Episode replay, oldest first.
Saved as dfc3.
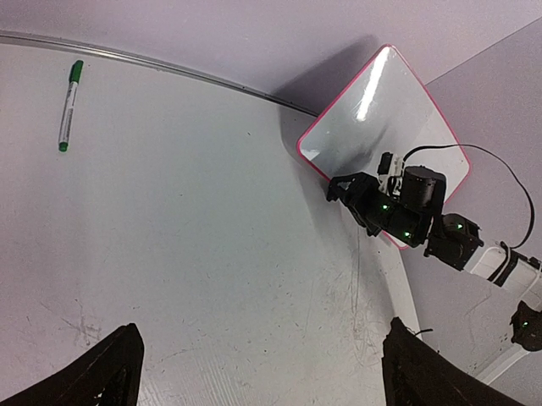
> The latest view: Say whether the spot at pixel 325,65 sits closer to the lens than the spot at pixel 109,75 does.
no
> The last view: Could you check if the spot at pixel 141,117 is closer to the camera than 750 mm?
yes
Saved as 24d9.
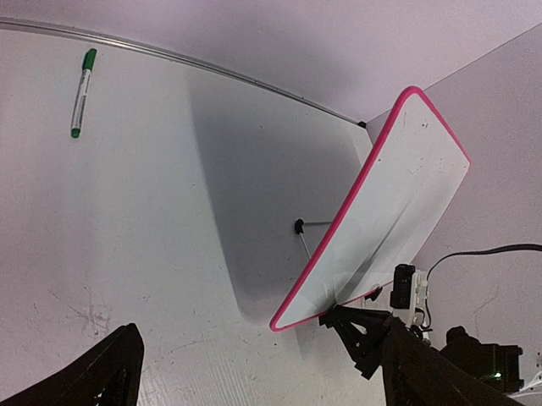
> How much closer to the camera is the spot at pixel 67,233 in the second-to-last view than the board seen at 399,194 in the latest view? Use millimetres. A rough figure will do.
71
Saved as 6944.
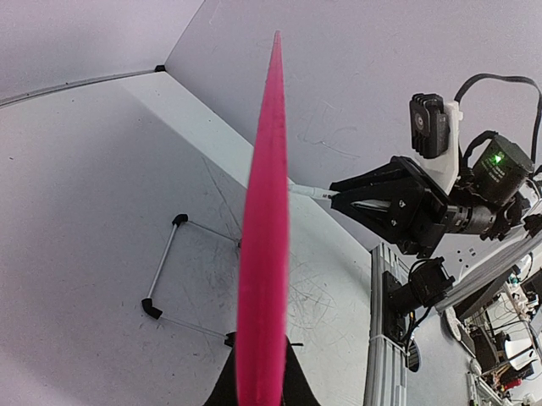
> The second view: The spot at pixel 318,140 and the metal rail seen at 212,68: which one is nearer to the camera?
metal rail seen at 212,68
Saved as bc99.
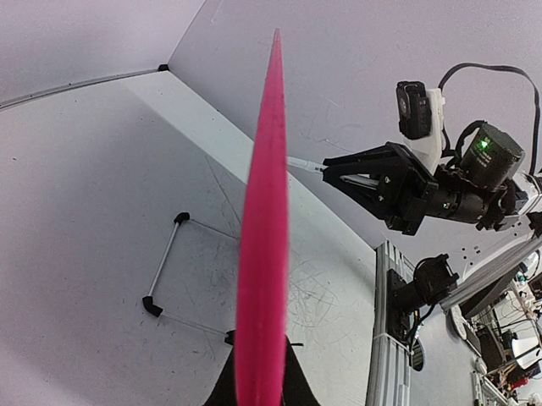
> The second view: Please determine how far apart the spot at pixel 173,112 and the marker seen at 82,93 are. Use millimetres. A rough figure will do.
130
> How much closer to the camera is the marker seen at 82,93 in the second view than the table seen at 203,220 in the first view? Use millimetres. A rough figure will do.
85
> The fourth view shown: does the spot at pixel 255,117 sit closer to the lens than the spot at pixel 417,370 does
no
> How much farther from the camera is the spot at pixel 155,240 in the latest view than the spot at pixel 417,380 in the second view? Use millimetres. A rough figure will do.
277
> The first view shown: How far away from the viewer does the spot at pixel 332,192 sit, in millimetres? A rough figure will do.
573
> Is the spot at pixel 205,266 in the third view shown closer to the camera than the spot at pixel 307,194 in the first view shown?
yes
